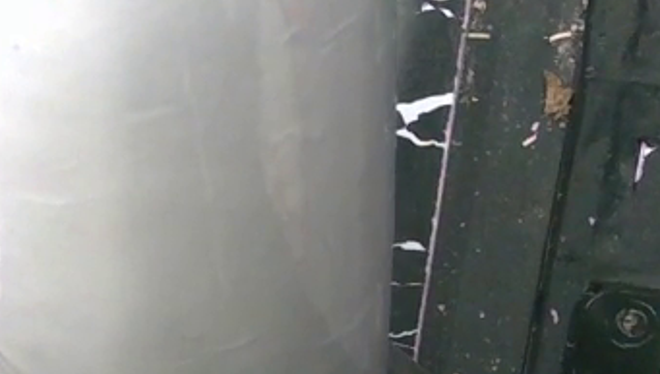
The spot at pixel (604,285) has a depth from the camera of 10.6 inches.
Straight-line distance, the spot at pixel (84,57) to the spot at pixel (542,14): 8.9 inches.
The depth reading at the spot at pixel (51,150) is 2.7 inches.
